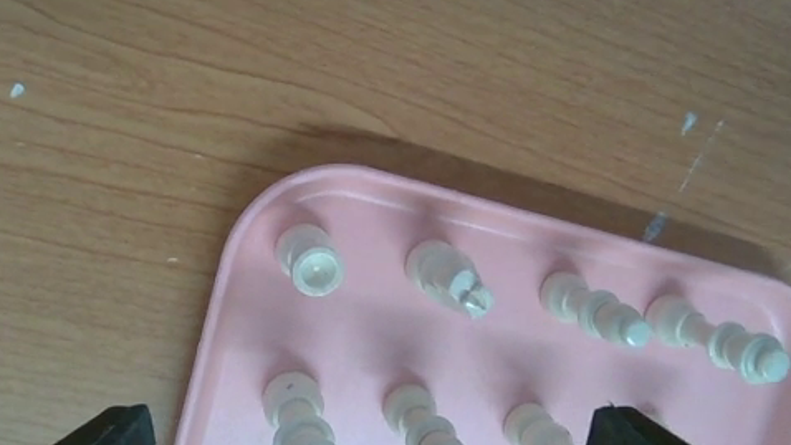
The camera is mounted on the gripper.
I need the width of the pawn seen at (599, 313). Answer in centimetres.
About 1.3 centimetres across.

